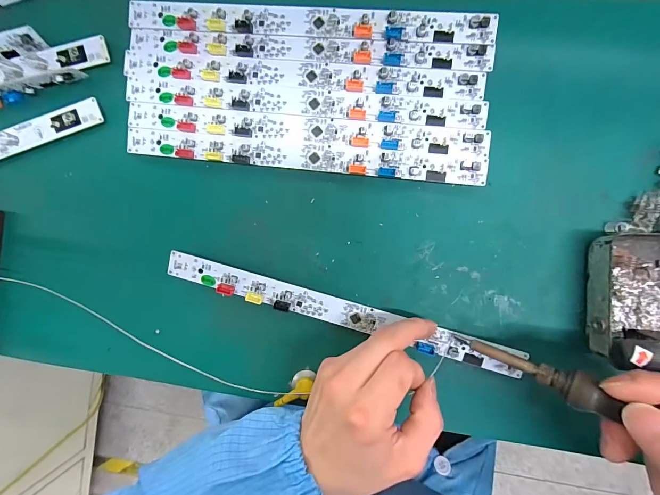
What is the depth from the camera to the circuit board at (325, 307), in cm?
25.4
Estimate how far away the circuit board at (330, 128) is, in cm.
25.5
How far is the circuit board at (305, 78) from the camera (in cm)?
25.3
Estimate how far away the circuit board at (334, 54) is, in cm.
25.2
